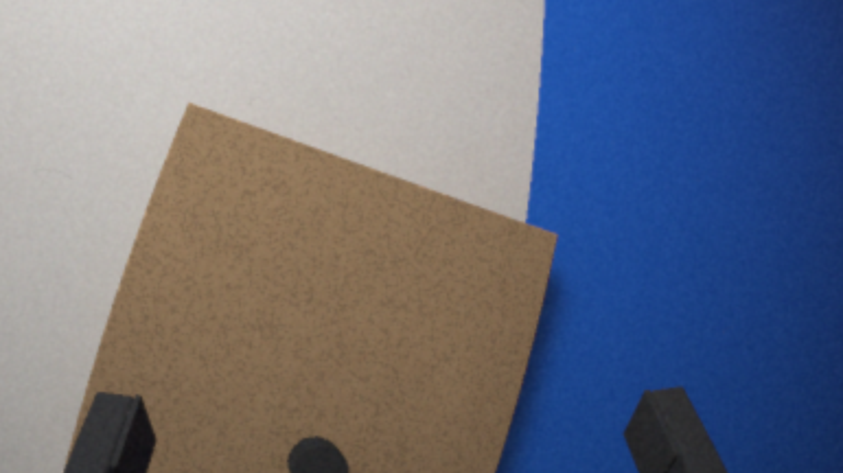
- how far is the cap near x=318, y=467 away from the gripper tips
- 7.3 centimeters
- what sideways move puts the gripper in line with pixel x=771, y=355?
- right by 21.9 centimeters
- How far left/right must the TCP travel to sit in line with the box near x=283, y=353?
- left by 3.1 centimeters
